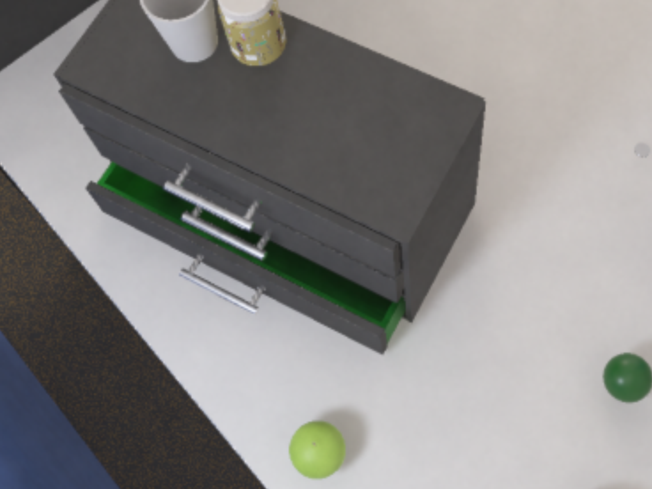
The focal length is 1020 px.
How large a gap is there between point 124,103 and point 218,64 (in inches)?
4.28

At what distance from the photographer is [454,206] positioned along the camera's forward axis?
1.158m

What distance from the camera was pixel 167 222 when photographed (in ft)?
4.054

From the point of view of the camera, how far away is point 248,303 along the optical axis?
1224 millimetres

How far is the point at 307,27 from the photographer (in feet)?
3.616

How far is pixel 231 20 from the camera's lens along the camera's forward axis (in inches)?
40.00

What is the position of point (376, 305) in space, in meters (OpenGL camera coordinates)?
(0.062, -0.075, -1.252)

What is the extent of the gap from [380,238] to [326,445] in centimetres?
27.1

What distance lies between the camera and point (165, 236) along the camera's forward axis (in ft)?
4.163

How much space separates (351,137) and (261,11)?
159mm

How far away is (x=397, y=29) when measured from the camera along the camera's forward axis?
140.5cm

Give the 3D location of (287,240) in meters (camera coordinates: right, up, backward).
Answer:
(-0.043, 0.005, -1.164)

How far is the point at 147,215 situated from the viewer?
124.1 centimetres

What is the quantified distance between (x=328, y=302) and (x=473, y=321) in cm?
19.1

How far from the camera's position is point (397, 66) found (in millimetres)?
1074

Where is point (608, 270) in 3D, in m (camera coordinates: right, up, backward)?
(0.350, -0.032, -1.252)
